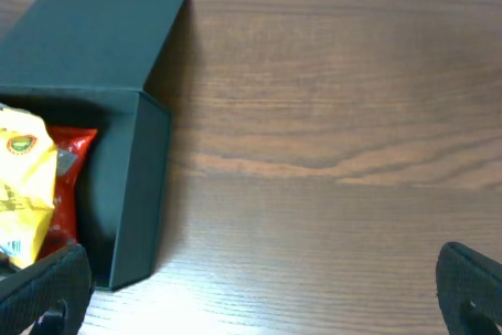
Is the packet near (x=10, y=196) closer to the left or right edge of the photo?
left

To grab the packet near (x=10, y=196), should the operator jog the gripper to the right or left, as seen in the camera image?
left

